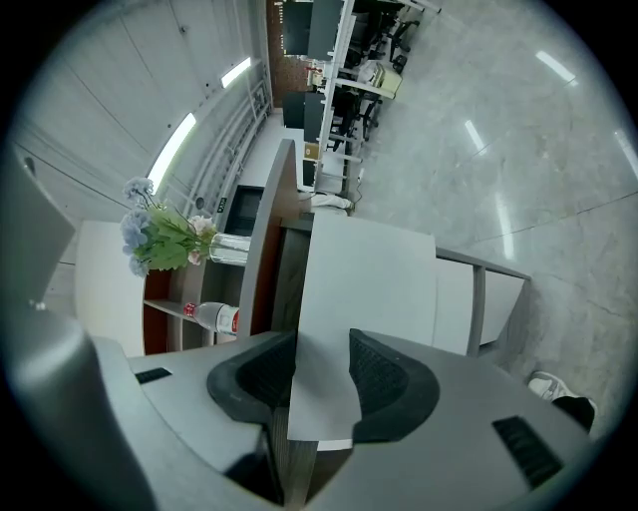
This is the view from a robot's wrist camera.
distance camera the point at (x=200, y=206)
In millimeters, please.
approximately 2029 millimeters

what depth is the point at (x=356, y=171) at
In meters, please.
approximately 2.570 meters

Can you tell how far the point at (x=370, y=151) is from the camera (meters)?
approximately 1.930 meters

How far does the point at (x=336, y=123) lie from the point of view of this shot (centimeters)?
approximately 201.7 centimeters

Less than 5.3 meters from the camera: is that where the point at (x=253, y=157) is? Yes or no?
yes

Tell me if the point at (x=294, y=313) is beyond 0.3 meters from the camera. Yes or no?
no

